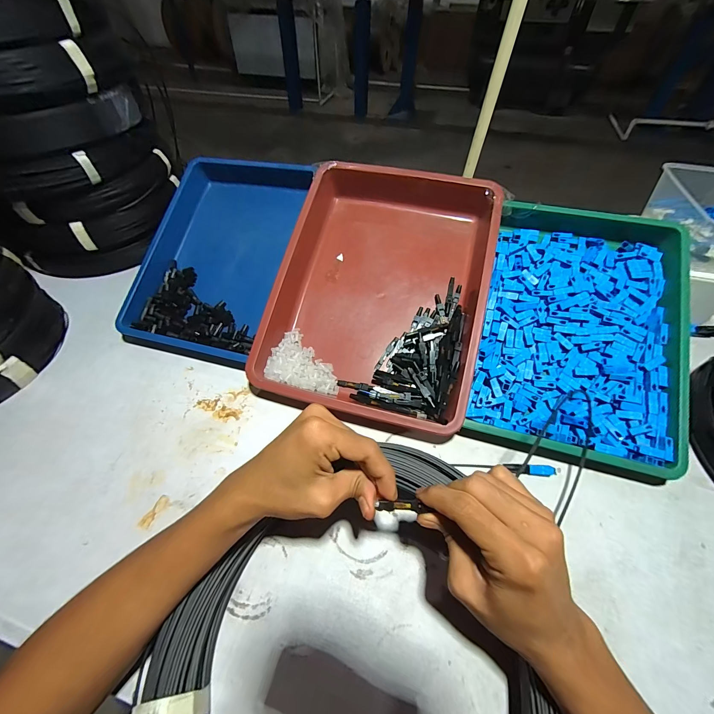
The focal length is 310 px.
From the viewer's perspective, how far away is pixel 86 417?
0.387m

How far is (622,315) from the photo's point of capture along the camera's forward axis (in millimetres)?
394

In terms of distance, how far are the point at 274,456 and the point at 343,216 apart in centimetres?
39.3

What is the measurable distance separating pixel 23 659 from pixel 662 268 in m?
0.712

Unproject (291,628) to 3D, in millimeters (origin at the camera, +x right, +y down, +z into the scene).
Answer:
(-56, 233, 268)

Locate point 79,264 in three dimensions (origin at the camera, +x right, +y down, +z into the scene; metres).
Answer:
(-0.465, -0.156, 0.522)

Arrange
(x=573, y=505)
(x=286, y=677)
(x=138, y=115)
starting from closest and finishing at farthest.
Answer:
(x=286, y=677)
(x=573, y=505)
(x=138, y=115)

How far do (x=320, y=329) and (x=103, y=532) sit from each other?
0.324 m

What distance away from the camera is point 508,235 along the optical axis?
454 mm

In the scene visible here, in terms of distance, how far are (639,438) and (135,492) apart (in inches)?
21.63

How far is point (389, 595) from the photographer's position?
0.285 metres

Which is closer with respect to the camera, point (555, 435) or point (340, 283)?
point (555, 435)

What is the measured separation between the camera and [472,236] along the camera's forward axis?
0.454m

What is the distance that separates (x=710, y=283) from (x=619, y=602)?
1.480 feet

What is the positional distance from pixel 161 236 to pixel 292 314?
250 millimetres

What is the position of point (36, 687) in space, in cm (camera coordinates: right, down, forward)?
(-19.9, 20.5, 19.2)

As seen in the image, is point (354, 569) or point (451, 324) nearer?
point (354, 569)

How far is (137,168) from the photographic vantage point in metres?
0.506

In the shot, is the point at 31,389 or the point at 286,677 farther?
the point at 31,389

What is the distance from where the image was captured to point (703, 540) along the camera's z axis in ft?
1.034

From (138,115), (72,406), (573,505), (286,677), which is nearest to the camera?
(286,677)

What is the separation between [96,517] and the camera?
0.317 m

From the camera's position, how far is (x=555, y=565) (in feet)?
0.613
